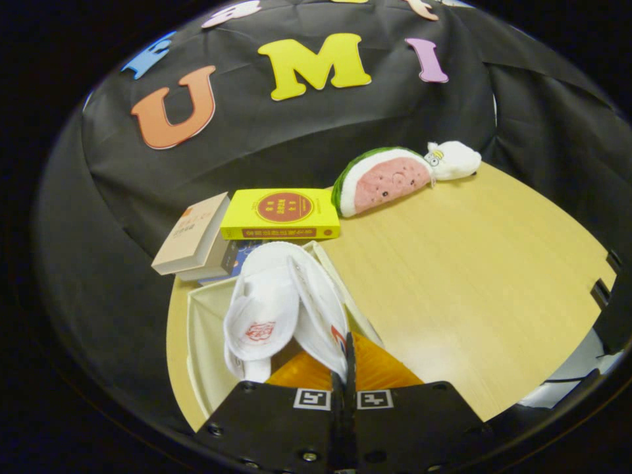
What is the Euclidean distance between the box near column 203, row 342 and the wooden table near column 483, row 263?
[1] 704 mm
[2] 494 mm
=> [2]
Is the surface at column 307, row 241 nearer than 1000 mm to the camera or not?
[1] Yes
[2] No
=> [1]
Compare the depth of the box near column 203, row 342 and the wooden table near column 483, row 263; which is closer to the camera?
[1] the box
[2] the wooden table
=> [1]
How long would a straight line from the surface at column 307, row 241 to the surface at column 397, row 186 be?
[1] 1292 mm
[2] 267 mm
[3] 588 mm
=> [2]
Check if the surface at column 201, row 343 is closer to camera than the surface at column 524, row 251.
[1] No
[2] Yes
=> [2]
Taking 900 mm as the threshold, is the surface at column 244, row 191 beyond it from the camera?
[1] No
[2] Yes
=> [1]
How far is the surface at column 524, row 251 to the surface at column 201, row 343?
[1] 287 mm
[2] 136 mm
[3] 64 mm
[4] 606 mm
=> [4]
